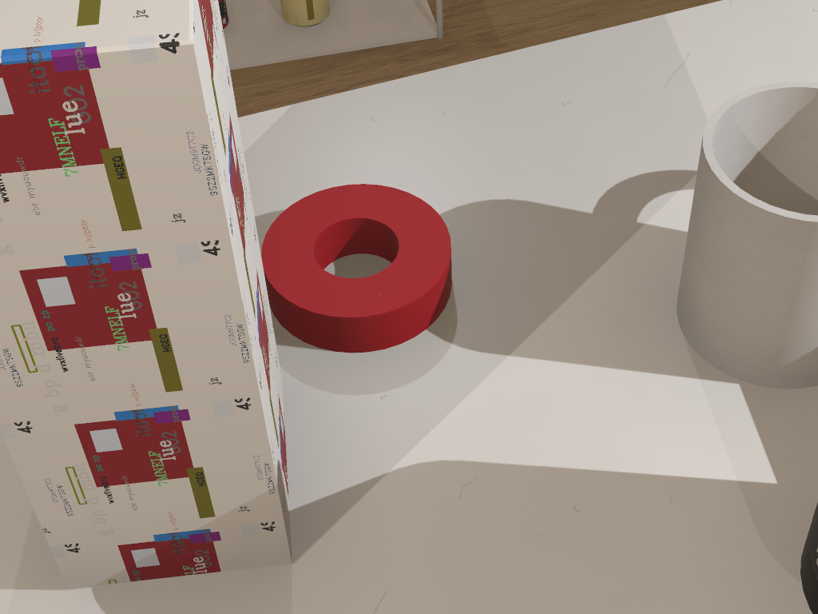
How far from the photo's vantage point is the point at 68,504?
1.276 ft

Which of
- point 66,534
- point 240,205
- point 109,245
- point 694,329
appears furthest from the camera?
point 694,329

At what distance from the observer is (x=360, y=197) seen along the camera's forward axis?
0.513 meters

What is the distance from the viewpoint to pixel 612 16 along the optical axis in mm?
2209

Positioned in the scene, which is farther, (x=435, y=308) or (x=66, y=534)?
(x=435, y=308)

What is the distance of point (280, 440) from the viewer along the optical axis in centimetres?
43.1

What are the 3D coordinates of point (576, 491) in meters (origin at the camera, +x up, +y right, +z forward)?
(-0.061, 0.055, 0.439)

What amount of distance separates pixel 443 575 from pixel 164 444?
0.336 ft

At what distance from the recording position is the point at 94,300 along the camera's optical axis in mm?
329

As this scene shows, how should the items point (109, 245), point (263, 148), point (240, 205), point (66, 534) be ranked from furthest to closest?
point (263, 148) → point (66, 534) → point (240, 205) → point (109, 245)

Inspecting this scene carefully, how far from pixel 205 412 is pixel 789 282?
0.192m

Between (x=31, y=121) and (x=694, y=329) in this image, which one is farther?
(x=694, y=329)

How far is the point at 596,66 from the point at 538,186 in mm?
85

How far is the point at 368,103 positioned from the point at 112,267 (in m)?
0.279

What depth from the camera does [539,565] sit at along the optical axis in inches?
16.56

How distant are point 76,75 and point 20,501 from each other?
0.685 ft

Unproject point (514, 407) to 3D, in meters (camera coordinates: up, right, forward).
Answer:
(-0.035, 0.037, 0.465)

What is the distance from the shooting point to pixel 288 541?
41.9cm

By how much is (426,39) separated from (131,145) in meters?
1.934

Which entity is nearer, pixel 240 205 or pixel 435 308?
pixel 240 205

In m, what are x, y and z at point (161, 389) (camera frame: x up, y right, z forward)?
(-0.022, -0.066, 0.356)

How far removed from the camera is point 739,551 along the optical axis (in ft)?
1.383

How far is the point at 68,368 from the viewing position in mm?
346
